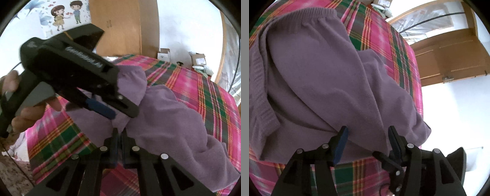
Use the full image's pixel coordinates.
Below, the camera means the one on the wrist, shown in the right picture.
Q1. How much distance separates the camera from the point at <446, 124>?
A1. 105.1 cm.

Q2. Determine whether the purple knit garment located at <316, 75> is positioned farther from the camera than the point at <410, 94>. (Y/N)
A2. N.

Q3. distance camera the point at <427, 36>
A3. 125.0 cm.

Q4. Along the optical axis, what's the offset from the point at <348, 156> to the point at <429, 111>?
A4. 119.9 cm.

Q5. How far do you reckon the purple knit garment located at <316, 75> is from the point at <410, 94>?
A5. 33.2 cm.

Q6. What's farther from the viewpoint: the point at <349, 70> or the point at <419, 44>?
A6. The point at <419, 44>.

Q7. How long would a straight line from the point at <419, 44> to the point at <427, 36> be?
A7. 28.2 cm.

